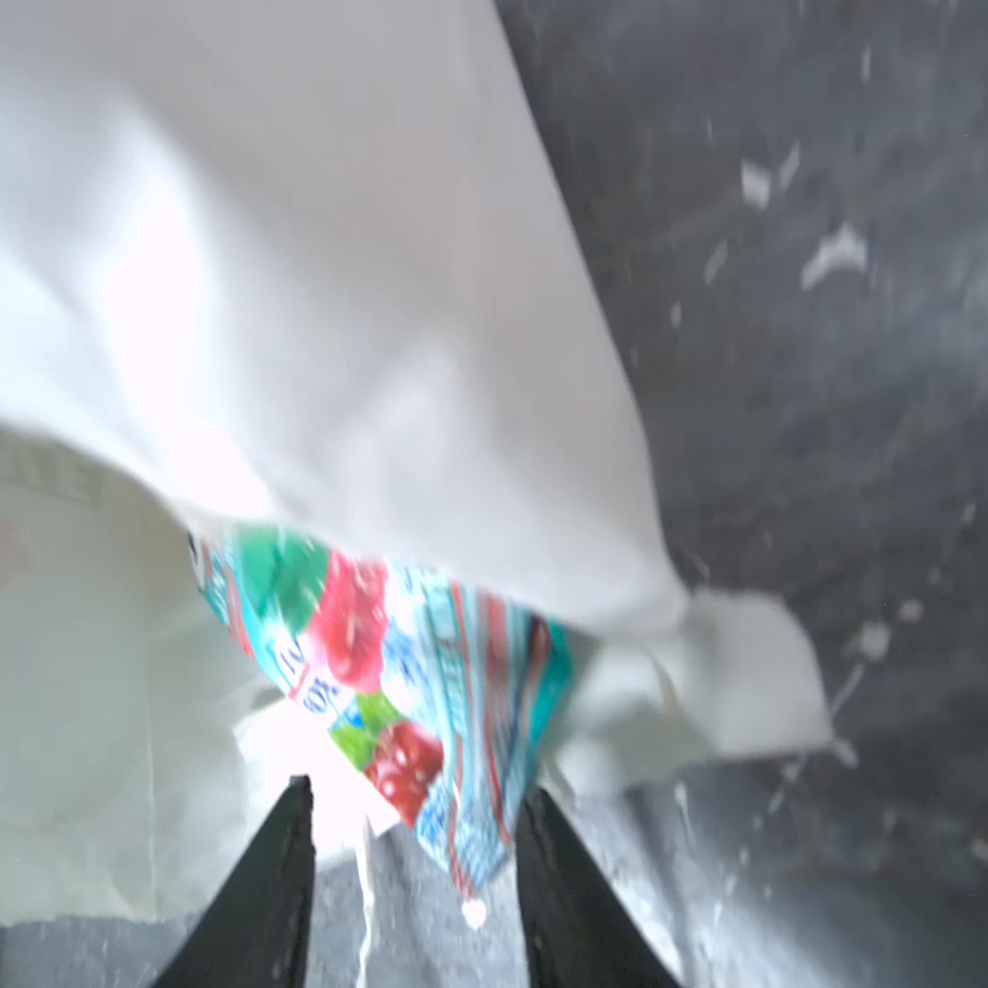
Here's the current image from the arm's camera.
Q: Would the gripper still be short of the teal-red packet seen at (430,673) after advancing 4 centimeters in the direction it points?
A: no
